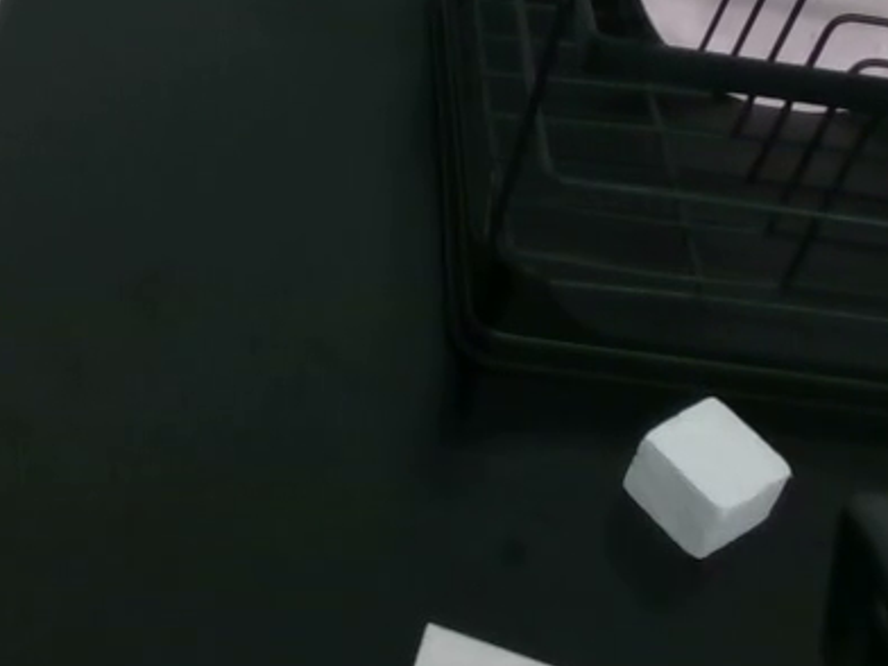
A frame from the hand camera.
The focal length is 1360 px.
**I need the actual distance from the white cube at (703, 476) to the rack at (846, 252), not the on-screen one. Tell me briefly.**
Somewhere around 17.5 cm.

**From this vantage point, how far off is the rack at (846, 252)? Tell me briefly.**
Somewhere near 55.8 cm.

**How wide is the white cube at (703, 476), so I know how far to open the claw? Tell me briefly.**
Maybe 4.3 cm.

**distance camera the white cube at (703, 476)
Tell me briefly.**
Maybe 42.2 cm.

